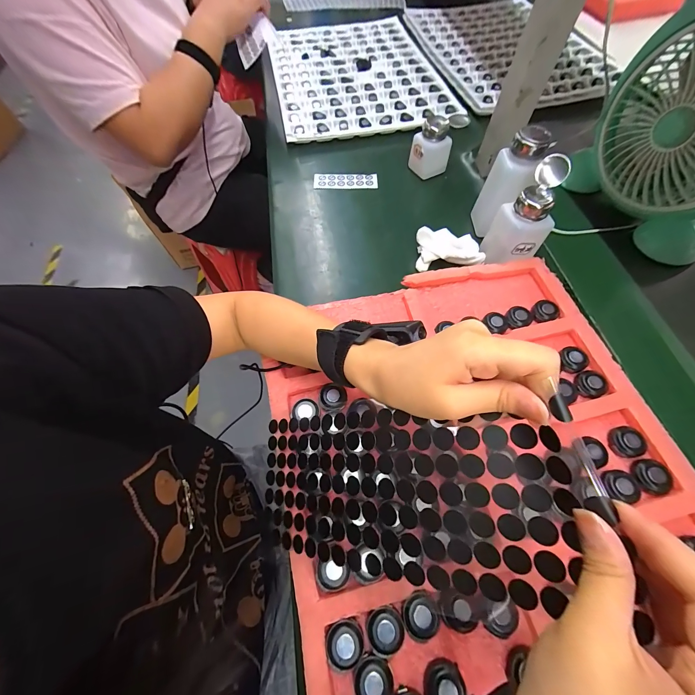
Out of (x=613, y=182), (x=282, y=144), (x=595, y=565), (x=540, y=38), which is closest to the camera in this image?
(x=595, y=565)

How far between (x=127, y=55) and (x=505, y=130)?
2.031 ft

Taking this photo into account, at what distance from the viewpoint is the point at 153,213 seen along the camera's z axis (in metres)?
0.797

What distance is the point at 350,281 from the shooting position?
417mm

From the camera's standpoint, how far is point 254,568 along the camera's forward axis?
302 millimetres

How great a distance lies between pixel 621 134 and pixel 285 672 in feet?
2.812

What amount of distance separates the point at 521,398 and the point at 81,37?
0.731m

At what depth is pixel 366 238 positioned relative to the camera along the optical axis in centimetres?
45.0

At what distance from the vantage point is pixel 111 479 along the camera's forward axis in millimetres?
173

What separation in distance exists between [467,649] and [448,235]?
437 mm

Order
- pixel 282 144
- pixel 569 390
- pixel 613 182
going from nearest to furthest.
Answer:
pixel 569 390, pixel 613 182, pixel 282 144

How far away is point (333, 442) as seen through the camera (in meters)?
0.244

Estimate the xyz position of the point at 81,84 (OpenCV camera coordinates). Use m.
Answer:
(-0.402, -0.396, 0.447)

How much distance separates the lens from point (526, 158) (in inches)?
13.91

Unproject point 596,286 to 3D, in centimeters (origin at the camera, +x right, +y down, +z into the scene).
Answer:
(37.1, -9.0, 44.1)

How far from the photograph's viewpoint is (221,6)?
20.19 inches

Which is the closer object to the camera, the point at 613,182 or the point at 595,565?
the point at 595,565

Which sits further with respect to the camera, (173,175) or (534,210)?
(173,175)

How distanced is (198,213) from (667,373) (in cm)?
94.7

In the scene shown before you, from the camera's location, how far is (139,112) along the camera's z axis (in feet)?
1.603

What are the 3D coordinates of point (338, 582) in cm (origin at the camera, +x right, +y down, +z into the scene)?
(-0.8, 19.4, 24.4)

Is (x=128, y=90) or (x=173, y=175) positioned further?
(x=173, y=175)

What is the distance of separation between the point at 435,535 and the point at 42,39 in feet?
2.507
